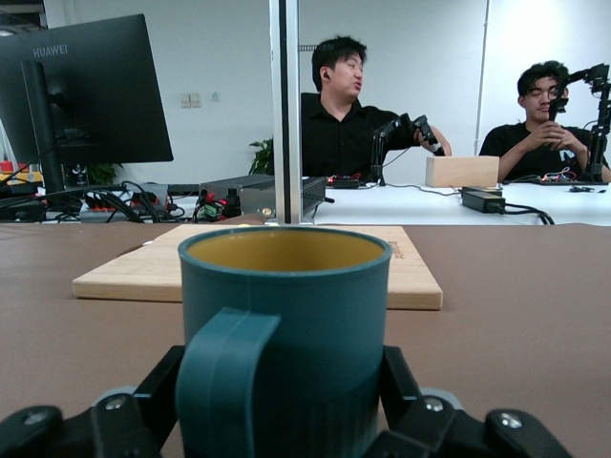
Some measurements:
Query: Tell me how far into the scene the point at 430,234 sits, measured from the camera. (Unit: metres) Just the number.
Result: 0.536
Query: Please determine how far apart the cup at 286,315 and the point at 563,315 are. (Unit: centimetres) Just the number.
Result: 27.9
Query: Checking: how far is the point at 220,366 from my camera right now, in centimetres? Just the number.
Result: 9.1
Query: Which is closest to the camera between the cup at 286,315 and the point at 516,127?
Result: cup at 286,315
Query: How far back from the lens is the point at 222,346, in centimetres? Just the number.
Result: 9.4
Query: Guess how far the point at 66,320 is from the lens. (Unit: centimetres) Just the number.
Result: 29.6
